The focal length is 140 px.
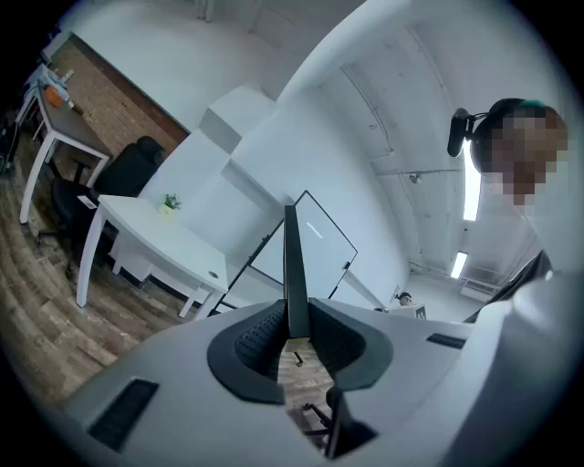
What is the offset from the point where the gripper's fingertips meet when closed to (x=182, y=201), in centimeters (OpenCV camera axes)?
(-87.4, -29.8, 78.8)

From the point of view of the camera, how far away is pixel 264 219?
1.415 m

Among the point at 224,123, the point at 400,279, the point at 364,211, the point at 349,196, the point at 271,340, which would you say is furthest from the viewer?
the point at 400,279

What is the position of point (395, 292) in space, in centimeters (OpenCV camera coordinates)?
(289.1, 170.6, 318.3)

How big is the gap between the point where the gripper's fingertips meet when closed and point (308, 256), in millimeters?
1313

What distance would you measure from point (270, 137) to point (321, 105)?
0.931 m

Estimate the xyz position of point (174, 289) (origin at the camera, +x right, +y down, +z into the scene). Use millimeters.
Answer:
(-1143, 555, 1026)

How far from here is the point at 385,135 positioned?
1.397 meters

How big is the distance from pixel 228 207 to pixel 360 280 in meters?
2.298

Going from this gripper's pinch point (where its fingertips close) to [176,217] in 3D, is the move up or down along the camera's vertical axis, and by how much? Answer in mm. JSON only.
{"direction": "up", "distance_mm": 171}

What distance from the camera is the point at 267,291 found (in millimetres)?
1539

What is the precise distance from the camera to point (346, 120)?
1575mm

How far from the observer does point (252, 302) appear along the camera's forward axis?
1.464 meters

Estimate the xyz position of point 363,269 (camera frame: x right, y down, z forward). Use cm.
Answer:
(120.9, 64.4, 217.2)

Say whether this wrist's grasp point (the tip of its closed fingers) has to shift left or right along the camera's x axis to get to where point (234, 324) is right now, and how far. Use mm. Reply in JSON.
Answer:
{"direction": "left", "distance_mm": 42}

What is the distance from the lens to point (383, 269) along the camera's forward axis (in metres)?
2.560

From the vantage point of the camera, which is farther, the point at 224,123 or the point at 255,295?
the point at 255,295

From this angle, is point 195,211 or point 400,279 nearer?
point 195,211

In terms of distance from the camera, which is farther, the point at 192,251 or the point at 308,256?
the point at 308,256

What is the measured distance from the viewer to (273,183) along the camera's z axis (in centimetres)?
126.1

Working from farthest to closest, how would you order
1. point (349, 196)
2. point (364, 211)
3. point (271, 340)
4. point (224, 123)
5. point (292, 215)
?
point (364, 211)
point (349, 196)
point (224, 123)
point (292, 215)
point (271, 340)

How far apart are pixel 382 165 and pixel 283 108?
5.430ft

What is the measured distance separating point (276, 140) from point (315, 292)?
170.4cm

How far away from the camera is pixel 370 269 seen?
2283mm

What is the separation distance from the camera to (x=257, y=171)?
1.176 m

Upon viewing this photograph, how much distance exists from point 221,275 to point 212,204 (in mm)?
745

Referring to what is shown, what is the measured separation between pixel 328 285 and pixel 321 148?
1.672 meters
